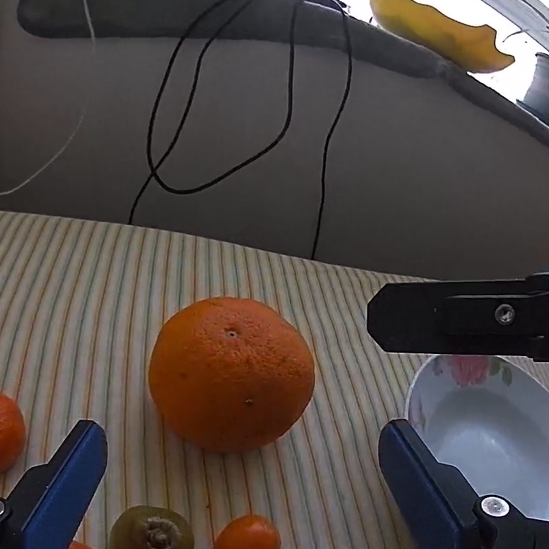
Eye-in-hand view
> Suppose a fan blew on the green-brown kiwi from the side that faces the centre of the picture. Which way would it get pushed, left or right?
left
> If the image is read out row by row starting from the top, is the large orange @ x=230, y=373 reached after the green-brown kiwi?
no
